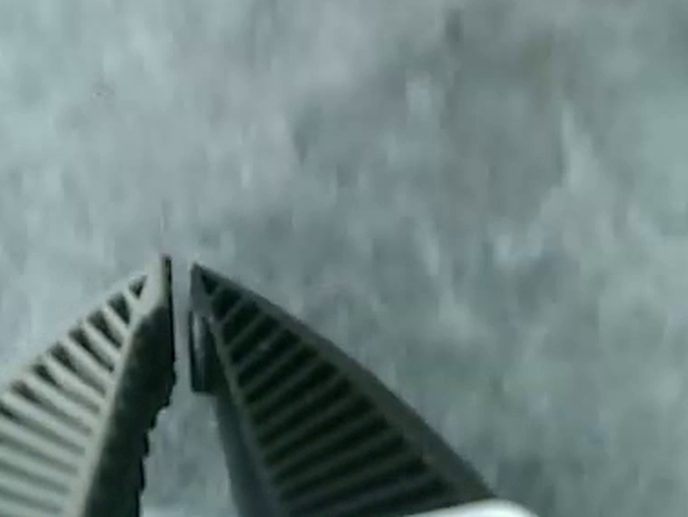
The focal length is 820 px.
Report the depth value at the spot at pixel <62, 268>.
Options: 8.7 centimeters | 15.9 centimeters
15.9 centimeters
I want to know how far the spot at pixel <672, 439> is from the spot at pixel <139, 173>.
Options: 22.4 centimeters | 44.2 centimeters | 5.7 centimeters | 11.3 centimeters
11.3 centimeters
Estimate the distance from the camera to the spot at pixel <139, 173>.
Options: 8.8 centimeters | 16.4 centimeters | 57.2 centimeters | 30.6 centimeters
16.4 centimeters
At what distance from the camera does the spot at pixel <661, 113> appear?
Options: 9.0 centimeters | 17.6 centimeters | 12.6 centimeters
17.6 centimeters
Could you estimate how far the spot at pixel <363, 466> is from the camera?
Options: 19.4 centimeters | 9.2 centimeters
9.2 centimeters
